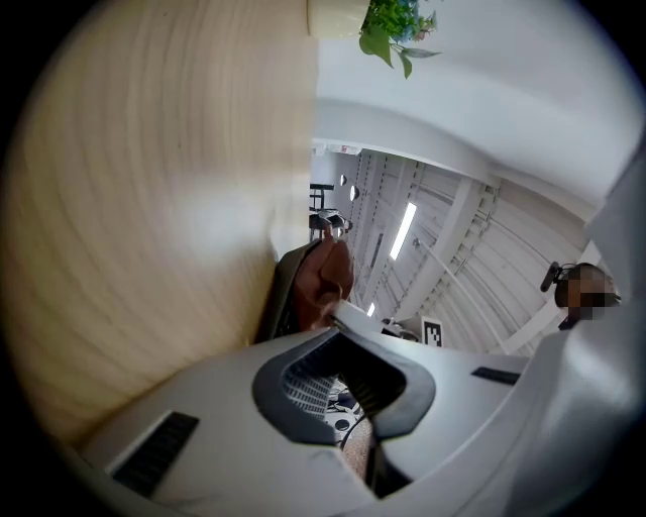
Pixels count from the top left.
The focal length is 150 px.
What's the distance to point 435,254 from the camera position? I'd estimate 2.18 metres.
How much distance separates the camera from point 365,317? 0.18 metres or so.
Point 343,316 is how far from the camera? It's about 0.17 metres away.
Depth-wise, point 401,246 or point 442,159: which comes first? Point 442,159, I think.
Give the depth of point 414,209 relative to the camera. Roughly 2.38 metres from the viewpoint.
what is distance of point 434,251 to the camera Point 434,251 sits about 2.22 metres away.
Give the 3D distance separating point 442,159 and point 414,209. It's about 1.38 metres.
